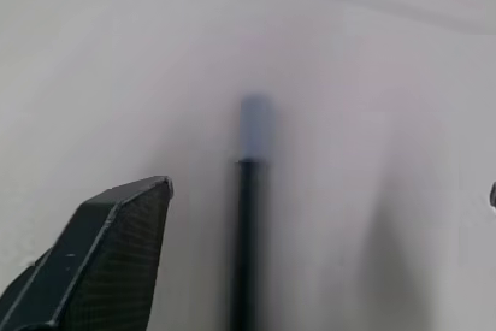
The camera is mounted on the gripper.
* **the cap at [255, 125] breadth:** 1.1 centimeters
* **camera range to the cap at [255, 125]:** 15.4 centimeters
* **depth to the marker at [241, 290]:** 12.3 centimeters
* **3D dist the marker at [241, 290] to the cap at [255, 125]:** 5.5 centimeters
